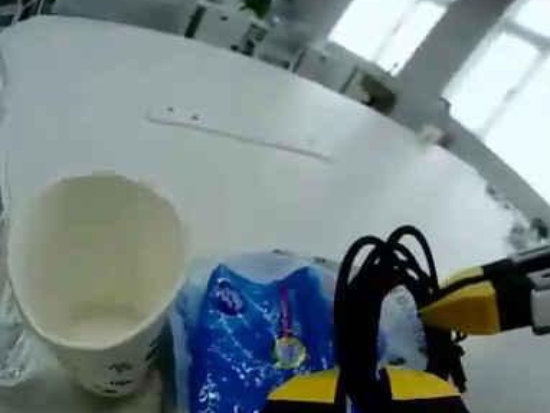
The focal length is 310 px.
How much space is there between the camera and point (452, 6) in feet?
7.445

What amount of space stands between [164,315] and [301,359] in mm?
88

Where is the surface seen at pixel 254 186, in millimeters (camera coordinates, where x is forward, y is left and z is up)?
(309, 21, 20)

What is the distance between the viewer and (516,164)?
1.803 metres

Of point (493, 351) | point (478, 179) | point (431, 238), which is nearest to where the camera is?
point (493, 351)

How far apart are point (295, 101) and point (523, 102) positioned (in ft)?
7.429

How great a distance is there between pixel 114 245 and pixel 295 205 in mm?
216

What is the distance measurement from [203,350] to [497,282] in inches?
6.28

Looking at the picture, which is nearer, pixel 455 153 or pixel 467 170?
pixel 467 170

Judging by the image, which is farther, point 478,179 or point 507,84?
point 507,84

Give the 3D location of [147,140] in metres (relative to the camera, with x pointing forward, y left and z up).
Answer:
(0.294, 0.135, 0.069)

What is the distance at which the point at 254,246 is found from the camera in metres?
0.239

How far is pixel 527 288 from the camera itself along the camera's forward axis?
110 millimetres

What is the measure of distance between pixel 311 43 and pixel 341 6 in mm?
1407

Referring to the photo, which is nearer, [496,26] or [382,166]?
[382,166]

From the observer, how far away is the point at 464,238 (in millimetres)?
480

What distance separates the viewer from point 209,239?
0.740 ft

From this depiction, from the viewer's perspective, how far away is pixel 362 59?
10.279 ft

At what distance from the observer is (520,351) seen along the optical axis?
264 mm

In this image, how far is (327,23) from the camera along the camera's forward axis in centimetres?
377.4

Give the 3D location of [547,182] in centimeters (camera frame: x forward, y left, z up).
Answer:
(156.5, -194.0, 24.9)

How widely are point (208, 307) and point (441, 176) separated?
32.85 inches

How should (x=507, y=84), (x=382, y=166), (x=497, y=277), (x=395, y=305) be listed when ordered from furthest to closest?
1. (x=507, y=84)
2. (x=382, y=166)
3. (x=395, y=305)
4. (x=497, y=277)
